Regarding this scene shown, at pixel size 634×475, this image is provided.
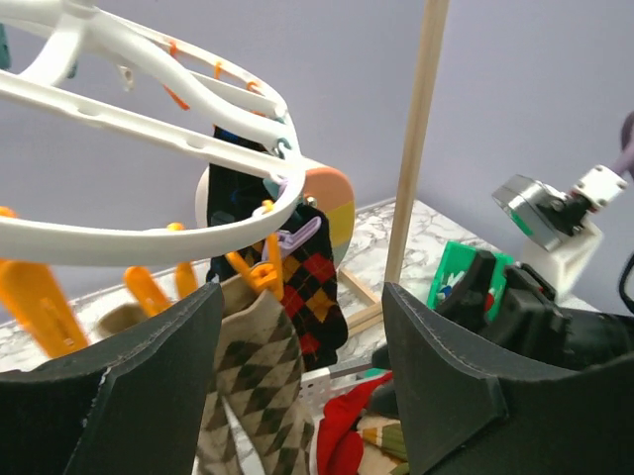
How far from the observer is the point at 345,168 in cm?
91.0

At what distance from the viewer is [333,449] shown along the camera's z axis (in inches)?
17.98

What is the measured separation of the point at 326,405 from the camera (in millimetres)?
503

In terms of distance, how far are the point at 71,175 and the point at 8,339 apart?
0.289 meters

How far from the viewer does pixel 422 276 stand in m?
0.785

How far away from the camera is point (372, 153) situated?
3.085 ft

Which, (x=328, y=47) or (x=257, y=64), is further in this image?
(x=328, y=47)

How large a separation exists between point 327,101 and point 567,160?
1.565ft

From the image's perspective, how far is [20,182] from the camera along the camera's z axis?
0.581m

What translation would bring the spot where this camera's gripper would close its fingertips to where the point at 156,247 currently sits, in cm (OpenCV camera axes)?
(-6.1, -1.7, 1.2)

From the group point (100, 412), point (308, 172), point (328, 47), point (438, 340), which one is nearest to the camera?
point (100, 412)

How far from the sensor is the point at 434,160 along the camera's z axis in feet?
3.298

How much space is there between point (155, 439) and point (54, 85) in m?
0.220

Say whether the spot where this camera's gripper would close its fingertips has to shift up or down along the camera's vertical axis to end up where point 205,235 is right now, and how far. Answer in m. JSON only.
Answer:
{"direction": "up", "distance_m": 0.022}

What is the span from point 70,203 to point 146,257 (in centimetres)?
58.7

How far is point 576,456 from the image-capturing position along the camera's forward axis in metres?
0.043

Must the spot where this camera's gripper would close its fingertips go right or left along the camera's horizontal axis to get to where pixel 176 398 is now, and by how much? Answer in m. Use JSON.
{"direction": "left", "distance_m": 0.030}

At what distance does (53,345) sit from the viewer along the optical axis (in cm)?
17.4

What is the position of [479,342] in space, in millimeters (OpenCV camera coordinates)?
(37, 23, 88)

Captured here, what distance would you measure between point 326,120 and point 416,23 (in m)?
0.284

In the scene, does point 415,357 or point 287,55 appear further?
point 287,55

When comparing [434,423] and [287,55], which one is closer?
[434,423]

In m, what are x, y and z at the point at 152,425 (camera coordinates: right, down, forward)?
(-0.037, 0.041, 0.085)

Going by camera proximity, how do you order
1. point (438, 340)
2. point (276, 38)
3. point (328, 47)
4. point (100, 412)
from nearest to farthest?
point (100, 412) → point (438, 340) → point (276, 38) → point (328, 47)

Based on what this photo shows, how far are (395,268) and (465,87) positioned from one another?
1.668 ft

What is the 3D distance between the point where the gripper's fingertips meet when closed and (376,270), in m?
0.660

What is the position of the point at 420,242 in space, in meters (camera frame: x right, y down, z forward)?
(0.227, 0.001, 0.882)
